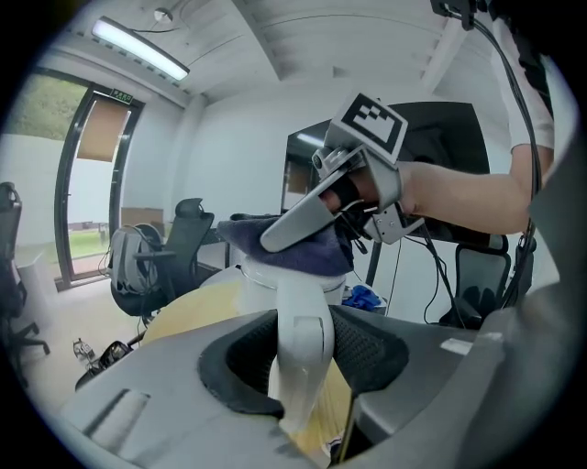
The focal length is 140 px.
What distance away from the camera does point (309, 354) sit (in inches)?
2.96

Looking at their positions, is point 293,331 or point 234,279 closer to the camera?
point 293,331

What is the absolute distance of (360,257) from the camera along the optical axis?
1030 mm

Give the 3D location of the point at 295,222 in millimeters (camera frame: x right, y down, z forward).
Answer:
(-1, -11, 120)

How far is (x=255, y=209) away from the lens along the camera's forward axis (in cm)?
133.5

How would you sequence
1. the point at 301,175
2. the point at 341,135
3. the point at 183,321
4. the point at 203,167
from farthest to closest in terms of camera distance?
the point at 203,167 → the point at 301,175 → the point at 183,321 → the point at 341,135

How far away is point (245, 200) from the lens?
1.360 meters

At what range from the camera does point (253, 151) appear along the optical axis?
4.239 feet

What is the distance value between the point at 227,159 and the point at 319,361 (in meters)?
1.830

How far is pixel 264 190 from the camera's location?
1.289m

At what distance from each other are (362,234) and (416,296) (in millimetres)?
1342

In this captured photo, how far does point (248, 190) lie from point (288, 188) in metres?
0.574

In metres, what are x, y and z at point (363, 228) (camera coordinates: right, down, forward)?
(0.071, -0.007, 0.137)

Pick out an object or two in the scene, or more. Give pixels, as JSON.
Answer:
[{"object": "kettle", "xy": [295, 301]}]

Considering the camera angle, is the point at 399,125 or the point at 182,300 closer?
the point at 399,125

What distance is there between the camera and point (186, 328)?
0.833 ft

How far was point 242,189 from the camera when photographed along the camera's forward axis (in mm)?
1360

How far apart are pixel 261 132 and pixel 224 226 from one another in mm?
1580
